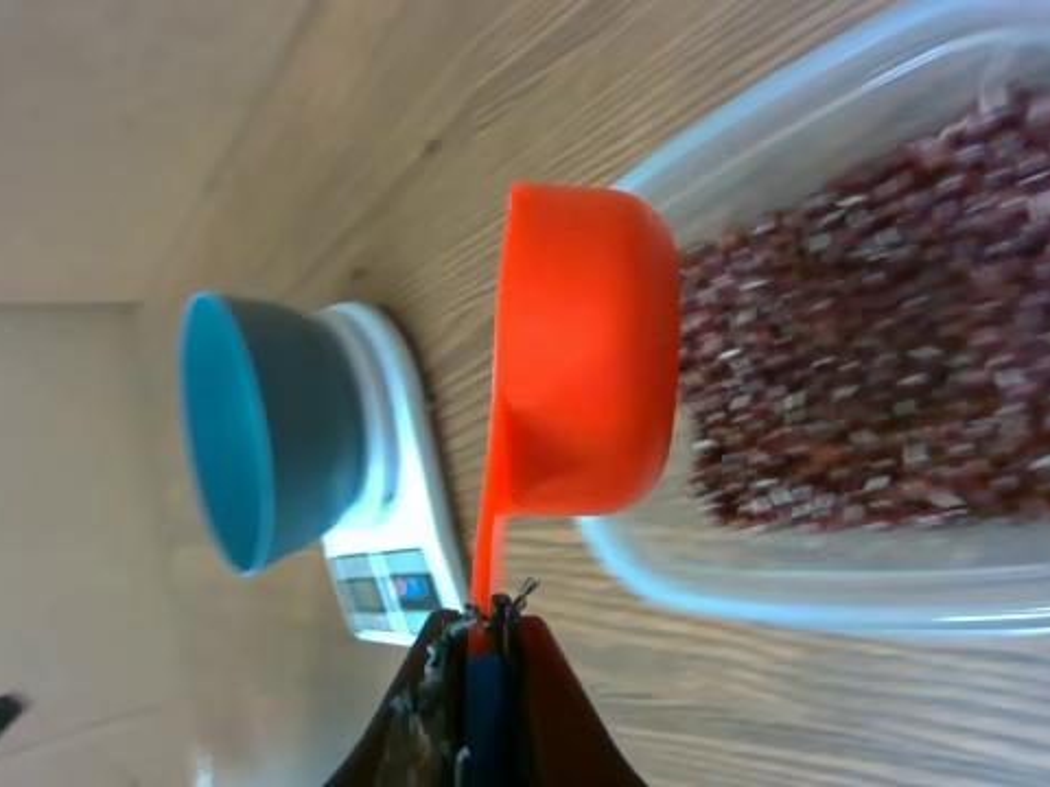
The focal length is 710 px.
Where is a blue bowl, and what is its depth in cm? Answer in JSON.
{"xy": [272, 405], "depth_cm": 35.0}
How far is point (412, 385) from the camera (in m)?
0.406
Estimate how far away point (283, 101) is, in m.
0.551
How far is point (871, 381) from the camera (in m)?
0.183
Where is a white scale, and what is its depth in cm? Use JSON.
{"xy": [388, 545], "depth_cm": 43.5}
